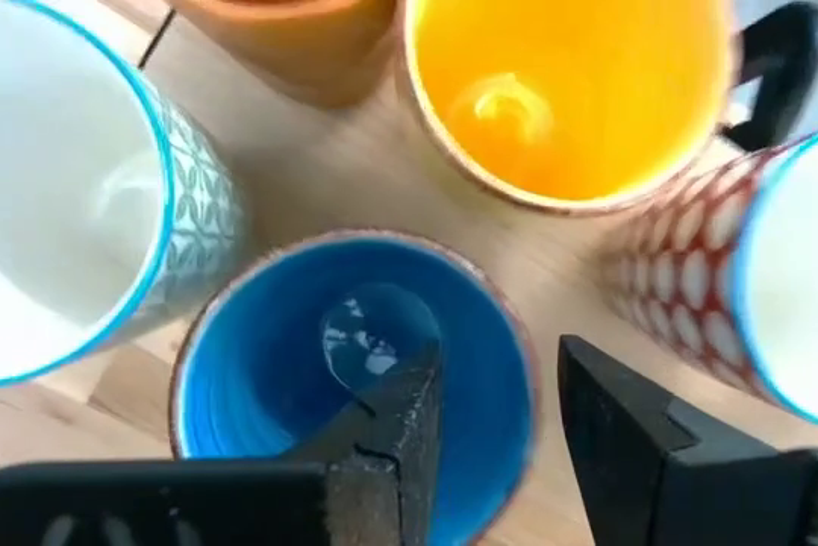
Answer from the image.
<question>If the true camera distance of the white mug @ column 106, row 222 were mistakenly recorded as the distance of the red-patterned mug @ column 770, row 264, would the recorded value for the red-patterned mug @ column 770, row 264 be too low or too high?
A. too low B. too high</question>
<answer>B.</answer>
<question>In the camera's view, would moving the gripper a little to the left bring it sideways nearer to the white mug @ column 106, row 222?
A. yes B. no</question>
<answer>A.</answer>
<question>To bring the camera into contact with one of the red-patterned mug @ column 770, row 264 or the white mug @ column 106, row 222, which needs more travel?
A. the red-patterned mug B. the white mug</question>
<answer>B.</answer>
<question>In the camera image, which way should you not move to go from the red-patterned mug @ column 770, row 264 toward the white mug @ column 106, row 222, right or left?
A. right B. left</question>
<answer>A.</answer>
